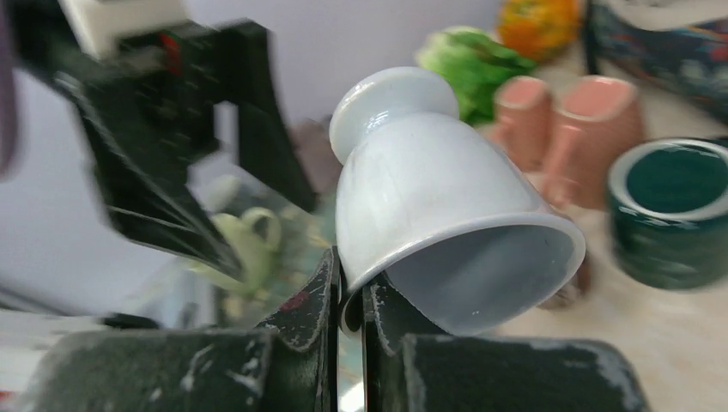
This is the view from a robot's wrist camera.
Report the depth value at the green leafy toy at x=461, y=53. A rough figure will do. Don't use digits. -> forty-five centimetres
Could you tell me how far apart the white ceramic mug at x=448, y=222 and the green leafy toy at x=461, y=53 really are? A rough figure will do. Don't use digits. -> forty-one centimetres
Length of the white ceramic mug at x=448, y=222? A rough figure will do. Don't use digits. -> eleven centimetres
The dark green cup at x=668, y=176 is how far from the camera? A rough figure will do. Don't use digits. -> twenty-five centimetres
